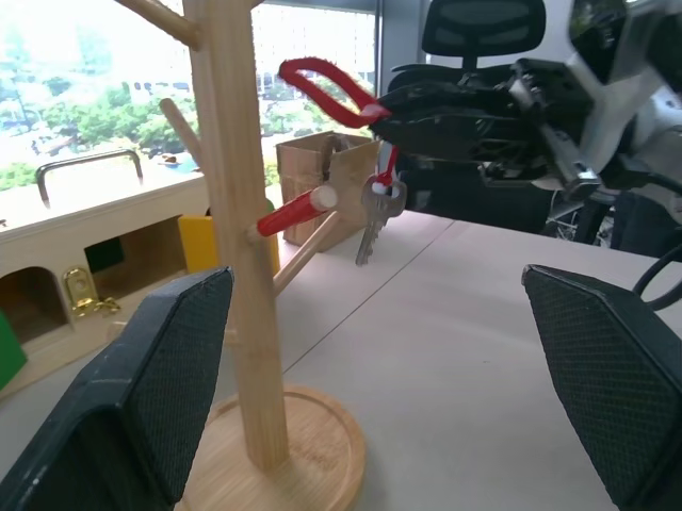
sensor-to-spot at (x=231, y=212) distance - 19.2 cm
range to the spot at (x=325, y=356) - 39.0 cm
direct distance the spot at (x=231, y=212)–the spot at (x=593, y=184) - 15.6 cm
